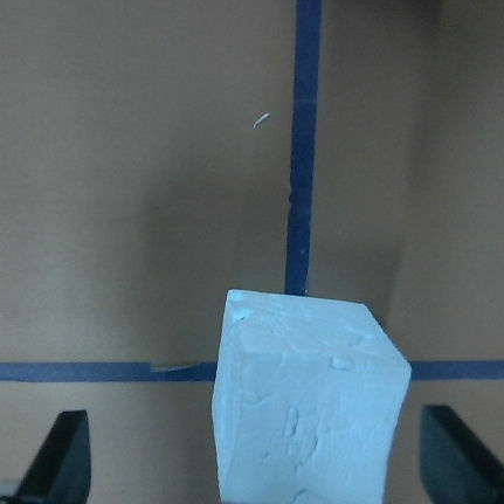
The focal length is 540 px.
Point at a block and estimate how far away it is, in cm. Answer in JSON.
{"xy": [311, 386], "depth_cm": 17.7}
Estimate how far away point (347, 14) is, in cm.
20.7
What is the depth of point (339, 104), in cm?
21.5
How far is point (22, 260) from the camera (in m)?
0.229
